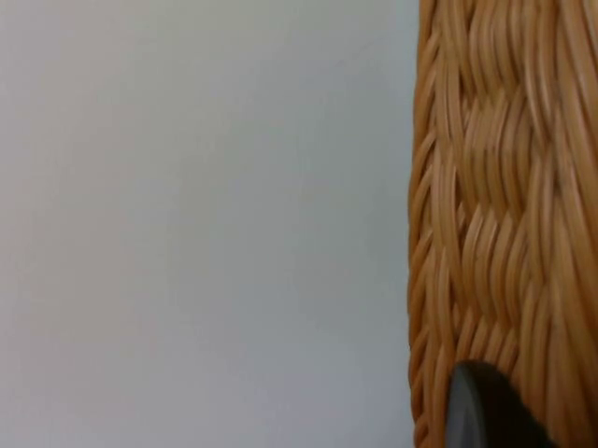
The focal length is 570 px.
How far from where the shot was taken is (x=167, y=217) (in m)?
0.28

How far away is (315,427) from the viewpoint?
31.7 centimetres

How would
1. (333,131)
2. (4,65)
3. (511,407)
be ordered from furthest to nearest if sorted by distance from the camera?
1. (333,131)
2. (4,65)
3. (511,407)

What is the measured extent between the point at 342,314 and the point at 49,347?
15.1cm

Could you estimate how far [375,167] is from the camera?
33.3 centimetres

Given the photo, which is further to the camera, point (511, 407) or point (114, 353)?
point (114, 353)

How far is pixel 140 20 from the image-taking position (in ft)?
0.90

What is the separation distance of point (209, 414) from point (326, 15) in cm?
22.2

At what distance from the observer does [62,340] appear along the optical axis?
260 mm

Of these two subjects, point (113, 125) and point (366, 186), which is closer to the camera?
point (113, 125)

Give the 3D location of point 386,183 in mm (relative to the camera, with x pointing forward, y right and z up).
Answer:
(337, 49, 30)

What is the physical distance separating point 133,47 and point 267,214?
0.341ft

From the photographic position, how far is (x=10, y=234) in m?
0.25

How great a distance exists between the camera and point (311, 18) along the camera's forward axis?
0.31 metres

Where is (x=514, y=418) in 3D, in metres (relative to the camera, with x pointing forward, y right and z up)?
(0.092, 0.034, -0.029)

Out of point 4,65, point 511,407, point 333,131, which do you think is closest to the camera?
point 511,407

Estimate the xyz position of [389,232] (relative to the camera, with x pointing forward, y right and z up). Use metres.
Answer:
(0.338, 0.051, 0.001)

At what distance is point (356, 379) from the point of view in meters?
0.33

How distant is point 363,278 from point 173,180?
4.81 inches

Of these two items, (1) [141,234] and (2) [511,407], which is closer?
(2) [511,407]

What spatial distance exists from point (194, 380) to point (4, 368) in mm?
85

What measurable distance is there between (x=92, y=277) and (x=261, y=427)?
11.7 centimetres

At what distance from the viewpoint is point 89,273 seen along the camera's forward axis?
265mm
